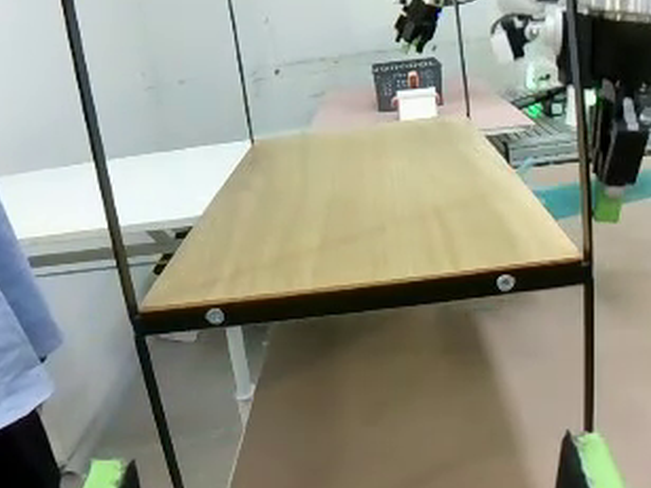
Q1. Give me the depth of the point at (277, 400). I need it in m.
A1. The camera is 0.563 m from the point at (277, 400).

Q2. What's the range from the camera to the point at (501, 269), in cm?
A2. Close to 32.2 cm.

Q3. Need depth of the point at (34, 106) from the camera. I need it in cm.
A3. Looks like 216.0 cm.

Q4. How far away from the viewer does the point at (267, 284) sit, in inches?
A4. The depth is 13.6 in.

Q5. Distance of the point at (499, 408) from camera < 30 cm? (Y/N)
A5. N

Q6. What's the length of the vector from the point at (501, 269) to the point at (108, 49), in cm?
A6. About 294.3 cm, straight-line.

